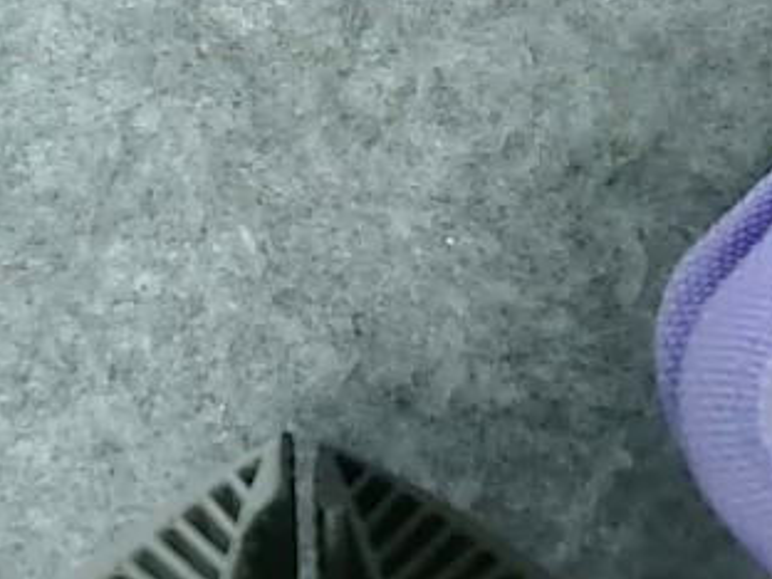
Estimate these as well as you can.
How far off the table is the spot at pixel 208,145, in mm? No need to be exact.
0

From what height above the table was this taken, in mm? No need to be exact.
156

